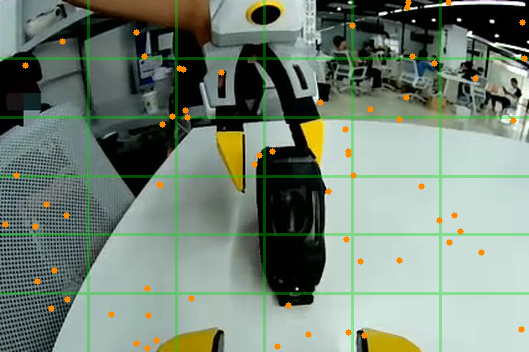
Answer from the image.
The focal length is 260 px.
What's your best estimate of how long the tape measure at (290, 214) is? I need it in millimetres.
114 millimetres.
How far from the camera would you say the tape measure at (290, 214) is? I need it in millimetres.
170 millimetres.
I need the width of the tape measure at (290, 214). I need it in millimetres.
45 millimetres.
